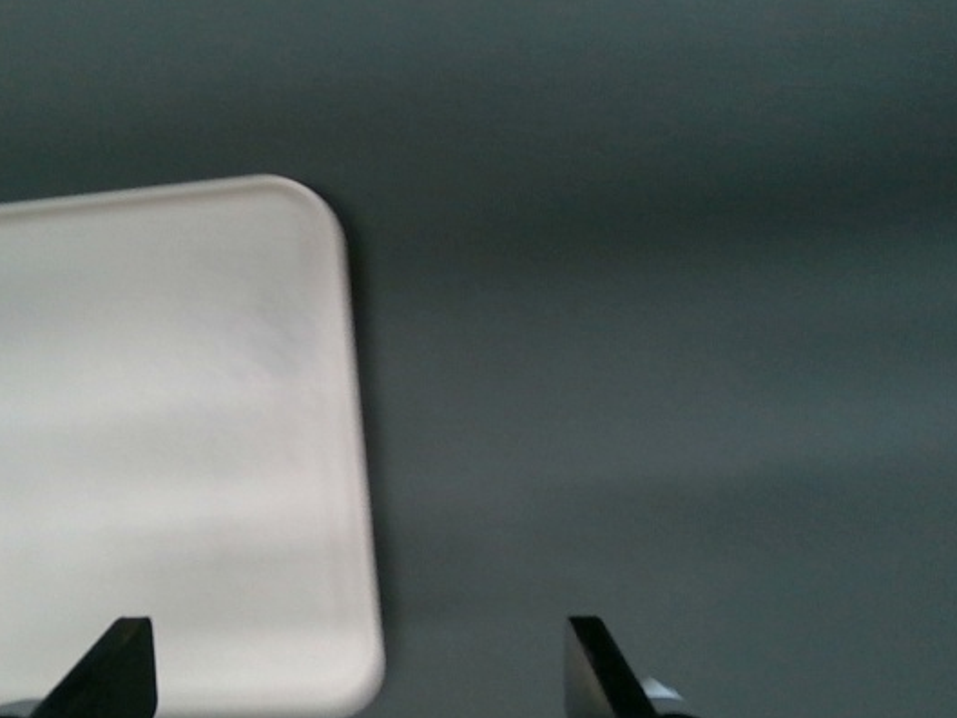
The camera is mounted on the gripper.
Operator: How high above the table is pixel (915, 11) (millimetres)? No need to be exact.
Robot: approx. 0 mm
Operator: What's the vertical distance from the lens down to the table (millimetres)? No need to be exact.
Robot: approx. 348 mm
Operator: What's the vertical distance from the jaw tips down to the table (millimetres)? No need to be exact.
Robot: approx. 202 mm
